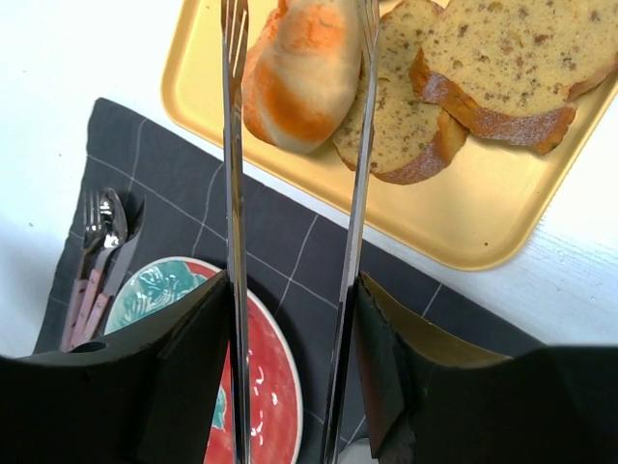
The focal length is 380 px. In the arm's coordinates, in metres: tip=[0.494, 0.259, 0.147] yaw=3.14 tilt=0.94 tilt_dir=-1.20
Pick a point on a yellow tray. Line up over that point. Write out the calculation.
Yellow tray: at (470, 217)
Going straight down, the gripper lands at: (380, 256)
Offset right in the picture ≈ 0.057 m
Offset up in the picture ≈ 0.027 m
Picture right, in the arm's axes = (cos(yaw), sin(yaw)) = (cos(3.14), sin(3.14)) = (-1.000, 0.002)
Picture up, in the arm's axes = (-sin(yaw), cos(yaw)) = (-0.002, -1.000)
Move = offset right × picture right + offset up × picture up = 0.057 × (-1.000, 0.002) + 0.027 × (-0.002, -1.000) = (-0.057, -0.027) m
Goal = tip + move = (0.494, 0.259) + (-0.057, -0.027) = (0.437, 0.232) m
Length of the move = √((-0.057)² + (-0.027)²) = 0.063 m
Lined up before moving (within 0.02 m)? 0.063 ≥ 0.02, so no
